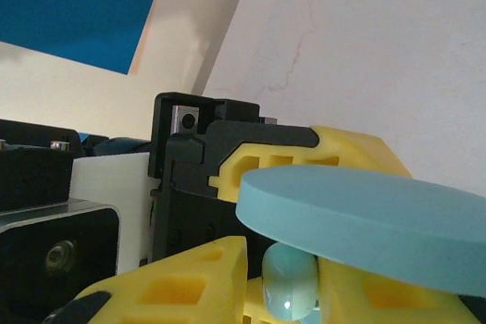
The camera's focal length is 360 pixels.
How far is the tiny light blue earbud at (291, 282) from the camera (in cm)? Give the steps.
Real size ≈ 1.3 cm
Opposite edges: (263, 282), (317, 282)
Size in pixels = 317 - 263 = 54 px
Depth = focal length * real size / size in pixels = 360 * 1.3 / 54 = 8.7 cm
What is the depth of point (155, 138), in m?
0.14
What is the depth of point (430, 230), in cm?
5.1
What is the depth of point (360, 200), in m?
0.06
